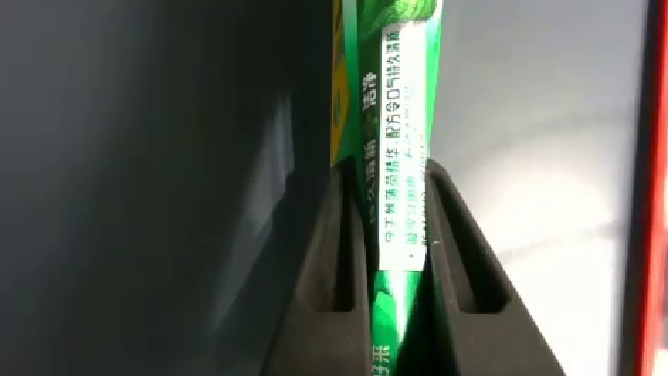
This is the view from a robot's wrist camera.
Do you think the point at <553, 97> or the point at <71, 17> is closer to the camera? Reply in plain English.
It's the point at <553, 97>.

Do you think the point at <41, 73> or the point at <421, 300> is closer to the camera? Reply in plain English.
It's the point at <421, 300>.

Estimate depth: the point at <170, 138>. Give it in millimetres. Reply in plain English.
Looks like 180mm.

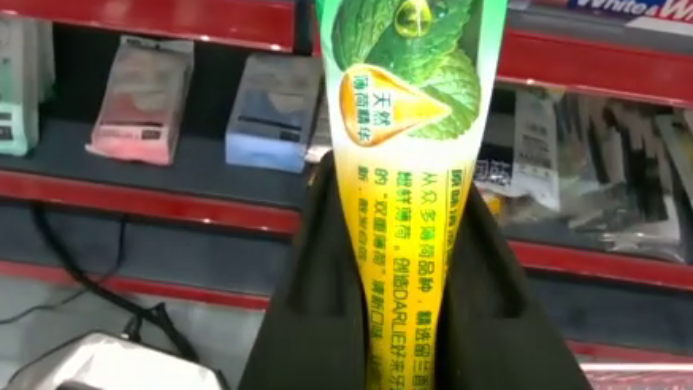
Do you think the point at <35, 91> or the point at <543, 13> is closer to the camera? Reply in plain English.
It's the point at <543, 13>.

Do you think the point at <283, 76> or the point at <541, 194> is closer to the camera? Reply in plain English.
It's the point at <541, 194>.

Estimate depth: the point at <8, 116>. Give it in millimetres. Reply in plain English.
Looks like 747mm.

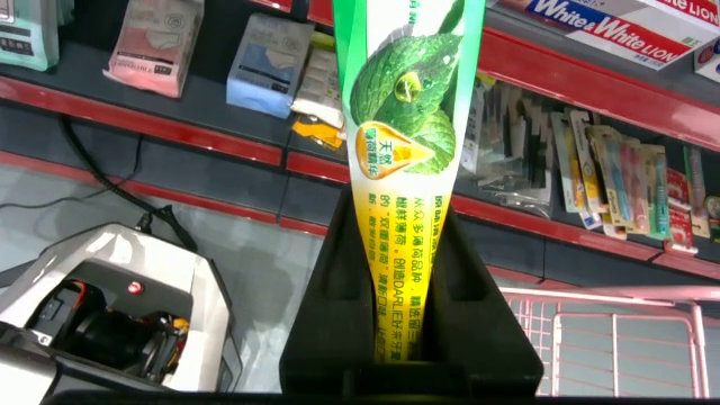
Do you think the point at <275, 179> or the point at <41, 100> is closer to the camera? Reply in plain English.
It's the point at <41, 100>.

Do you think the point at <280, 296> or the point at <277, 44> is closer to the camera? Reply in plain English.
It's the point at <277, 44>.

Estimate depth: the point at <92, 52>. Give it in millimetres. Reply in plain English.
Looks like 674mm.

